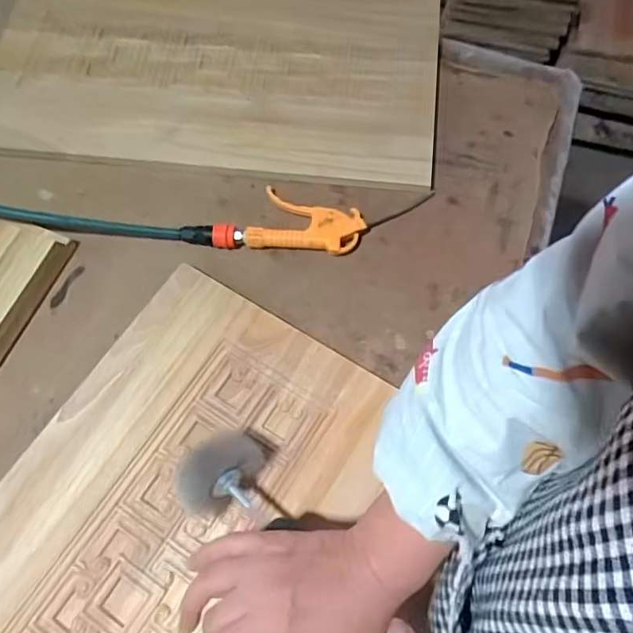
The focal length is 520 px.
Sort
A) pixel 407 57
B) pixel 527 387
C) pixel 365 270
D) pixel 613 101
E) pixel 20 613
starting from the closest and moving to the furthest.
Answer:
pixel 527 387 → pixel 20 613 → pixel 365 270 → pixel 407 57 → pixel 613 101

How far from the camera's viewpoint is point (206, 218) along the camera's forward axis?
61.2 centimetres

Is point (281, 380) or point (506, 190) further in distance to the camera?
point (506, 190)

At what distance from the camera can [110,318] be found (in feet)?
1.865

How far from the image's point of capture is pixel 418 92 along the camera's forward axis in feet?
2.071

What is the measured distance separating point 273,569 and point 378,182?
1.400 feet

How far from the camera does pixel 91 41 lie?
2.252 ft

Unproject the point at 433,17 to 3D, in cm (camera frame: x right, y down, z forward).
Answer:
(15.2, -38.8, 67.4)

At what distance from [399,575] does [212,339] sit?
295mm

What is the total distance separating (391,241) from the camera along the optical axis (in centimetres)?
58.2

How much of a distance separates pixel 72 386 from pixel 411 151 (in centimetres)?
45.5

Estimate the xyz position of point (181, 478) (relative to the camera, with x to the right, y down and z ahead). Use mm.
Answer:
(-113, 136, 435)

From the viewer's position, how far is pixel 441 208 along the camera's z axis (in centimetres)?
59.9

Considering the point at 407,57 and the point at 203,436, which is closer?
the point at 203,436

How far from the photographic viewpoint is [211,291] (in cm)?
55.9

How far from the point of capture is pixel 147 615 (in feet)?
1.445

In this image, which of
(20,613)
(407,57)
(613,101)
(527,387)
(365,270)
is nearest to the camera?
(527,387)

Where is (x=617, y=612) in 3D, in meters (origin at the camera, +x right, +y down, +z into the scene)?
(0.101, 0.099, 0.170)

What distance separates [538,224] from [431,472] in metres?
0.394

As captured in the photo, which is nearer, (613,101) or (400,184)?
(400,184)

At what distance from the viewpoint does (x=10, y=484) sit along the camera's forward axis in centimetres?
48.2

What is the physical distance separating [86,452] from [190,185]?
1.031ft

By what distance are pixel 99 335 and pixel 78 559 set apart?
0.220m
